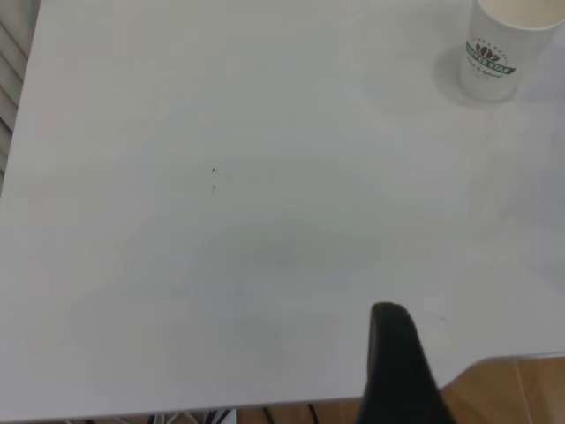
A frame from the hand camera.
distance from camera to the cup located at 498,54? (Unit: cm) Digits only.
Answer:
50.5
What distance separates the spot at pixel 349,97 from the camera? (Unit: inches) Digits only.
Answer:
23.1
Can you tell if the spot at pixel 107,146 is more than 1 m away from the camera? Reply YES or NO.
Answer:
NO
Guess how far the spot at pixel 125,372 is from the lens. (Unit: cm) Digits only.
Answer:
46.9
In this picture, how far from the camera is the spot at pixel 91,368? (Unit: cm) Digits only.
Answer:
47.1
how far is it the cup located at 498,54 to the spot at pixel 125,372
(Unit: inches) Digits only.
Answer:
17.3
